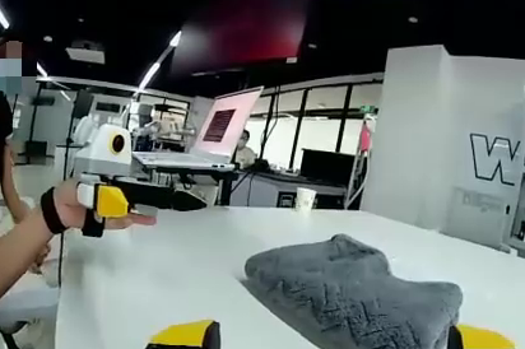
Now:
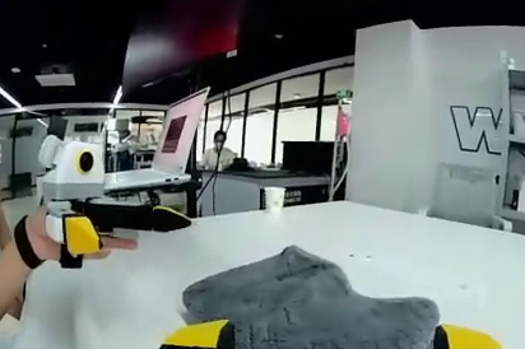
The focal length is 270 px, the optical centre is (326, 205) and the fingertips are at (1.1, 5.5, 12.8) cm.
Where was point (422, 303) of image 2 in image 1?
[451, 286]
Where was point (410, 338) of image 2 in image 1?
[446, 304]
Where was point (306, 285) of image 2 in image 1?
[358, 263]
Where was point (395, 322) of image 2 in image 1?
[433, 294]
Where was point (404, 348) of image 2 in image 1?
[442, 309]
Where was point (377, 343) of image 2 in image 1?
[423, 304]
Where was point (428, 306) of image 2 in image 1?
[456, 288]
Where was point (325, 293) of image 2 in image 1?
[374, 271]
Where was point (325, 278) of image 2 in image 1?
[373, 260]
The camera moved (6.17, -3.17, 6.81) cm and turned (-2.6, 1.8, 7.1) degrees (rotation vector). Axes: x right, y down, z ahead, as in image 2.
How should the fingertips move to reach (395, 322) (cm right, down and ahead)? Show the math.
In image 1: (433, 294)
Lens distortion: large, but it has little effect on this depth
With the camera's turn undone = (433, 294) rotated by (2.6, -1.8, -7.1) degrees = (431, 267)
Disparity in y = 267 - 322 = -55 px
Pixels from centre = 267 - 205 = 62 px
Depth = (focal length * move down - pixels from centre * move ahead) / disparity = (270 * (-3.17) - 62 * 6.81) / (-55) = (-855.9 - 422.22) / (-55) = -1278.12 / (-55) = 23.2 cm
Right of the camera ≈ 6.6 cm
Down from the camera ≈ 11.2 cm
From the fingertips = (right, down, depth) - fingertips = (6.6, 11.2, 23.2) - (1.1, 5.5, 12.8) = (5.5, 5.7, 10.4) cm
Would closing now pinch that exact spot? no
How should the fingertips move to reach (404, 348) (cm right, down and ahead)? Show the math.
In image 1: (442, 309)
Lens distortion: too large to triangulate
Depth by eye ≈ 18.4 cm
Right of the camera ≈ 6.1 cm
Down from the camera ≈ 11.3 cm
From the fingertips = (right, down, depth) - fingertips = (6.1, 11.3, 18.4) - (1.1, 5.5, 12.8) = (5.0, 5.8, 5.6) cm
Would closing now pinch that exact spot? no
